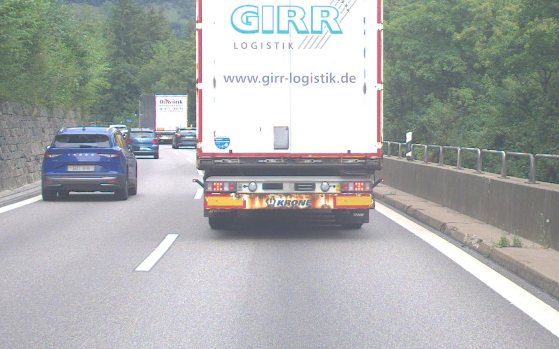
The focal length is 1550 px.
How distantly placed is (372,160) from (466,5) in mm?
45722

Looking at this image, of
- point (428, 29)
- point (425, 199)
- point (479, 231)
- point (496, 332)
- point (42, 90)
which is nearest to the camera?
point (496, 332)

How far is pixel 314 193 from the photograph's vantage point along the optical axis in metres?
20.9

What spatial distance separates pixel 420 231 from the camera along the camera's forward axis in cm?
2394

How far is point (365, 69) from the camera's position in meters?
20.4

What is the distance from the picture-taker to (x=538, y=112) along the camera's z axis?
160 feet

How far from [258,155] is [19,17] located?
54.9 feet

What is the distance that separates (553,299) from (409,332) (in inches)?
111

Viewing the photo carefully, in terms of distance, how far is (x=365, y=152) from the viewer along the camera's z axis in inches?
804

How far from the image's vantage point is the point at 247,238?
22268 millimetres

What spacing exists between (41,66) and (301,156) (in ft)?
88.8

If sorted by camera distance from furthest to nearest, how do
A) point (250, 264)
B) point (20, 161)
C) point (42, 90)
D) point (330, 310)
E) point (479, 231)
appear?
point (42, 90) → point (20, 161) → point (479, 231) → point (250, 264) → point (330, 310)

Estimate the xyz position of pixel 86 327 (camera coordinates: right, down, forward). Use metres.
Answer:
(-1.51, 1.19, 12.14)

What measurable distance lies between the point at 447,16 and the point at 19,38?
99.4 feet

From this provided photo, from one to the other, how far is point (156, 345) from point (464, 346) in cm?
222

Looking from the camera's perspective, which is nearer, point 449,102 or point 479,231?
point 479,231

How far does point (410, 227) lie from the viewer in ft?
80.6

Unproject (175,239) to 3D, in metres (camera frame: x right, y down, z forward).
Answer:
(-1.48, 0.91, 22.04)

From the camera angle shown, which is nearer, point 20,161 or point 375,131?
point 375,131

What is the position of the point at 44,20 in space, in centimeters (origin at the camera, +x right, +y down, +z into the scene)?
(-651, -424, 4301)

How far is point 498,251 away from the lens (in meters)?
18.8

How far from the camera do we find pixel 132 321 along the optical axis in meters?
12.5

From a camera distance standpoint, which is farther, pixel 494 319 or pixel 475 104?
pixel 475 104
